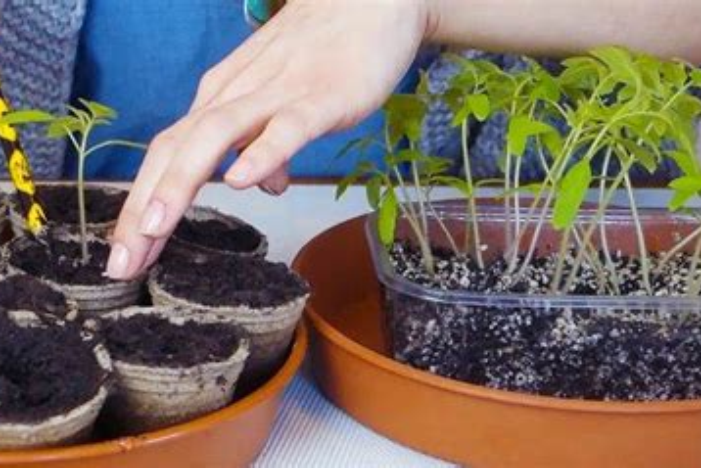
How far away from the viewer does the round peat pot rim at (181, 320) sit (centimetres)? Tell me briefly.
Around 59.7 centimetres.
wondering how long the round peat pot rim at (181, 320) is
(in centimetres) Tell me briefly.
Probably 5.7 centimetres.
